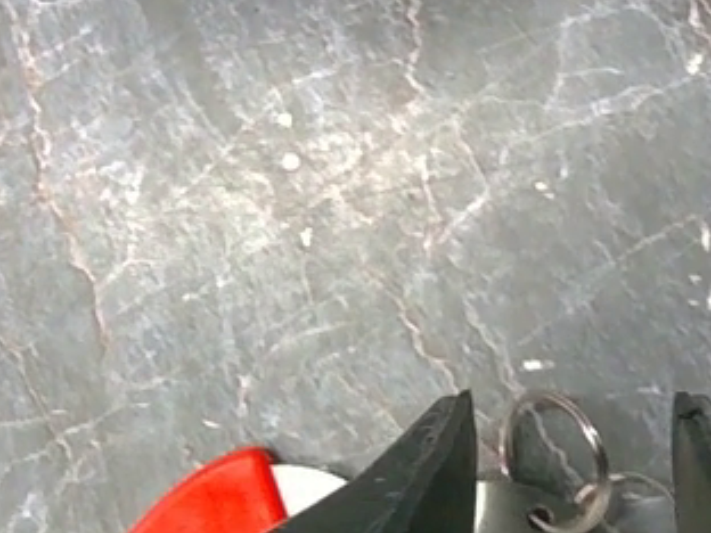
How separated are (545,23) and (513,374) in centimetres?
6.1

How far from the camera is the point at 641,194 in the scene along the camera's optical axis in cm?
16.2

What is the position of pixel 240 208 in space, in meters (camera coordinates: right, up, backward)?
(-0.019, 0.010, -0.182)

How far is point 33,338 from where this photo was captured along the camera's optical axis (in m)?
0.190

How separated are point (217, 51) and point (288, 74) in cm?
1.4

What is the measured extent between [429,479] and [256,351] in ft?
0.248

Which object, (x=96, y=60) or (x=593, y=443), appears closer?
(x=593, y=443)

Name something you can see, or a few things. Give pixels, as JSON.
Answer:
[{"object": "keyring", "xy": [561, 472]}]

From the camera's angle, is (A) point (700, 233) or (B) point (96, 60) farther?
(B) point (96, 60)

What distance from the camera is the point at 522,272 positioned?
0.548 feet

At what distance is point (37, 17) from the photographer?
19.5 cm

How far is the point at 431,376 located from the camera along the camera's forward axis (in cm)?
17.0

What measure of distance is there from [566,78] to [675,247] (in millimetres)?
35

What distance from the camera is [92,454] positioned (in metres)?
0.186

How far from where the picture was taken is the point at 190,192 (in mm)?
185

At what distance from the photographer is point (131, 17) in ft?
0.625

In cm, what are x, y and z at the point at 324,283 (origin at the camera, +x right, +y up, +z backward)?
(-0.4, -0.3, -17.6)
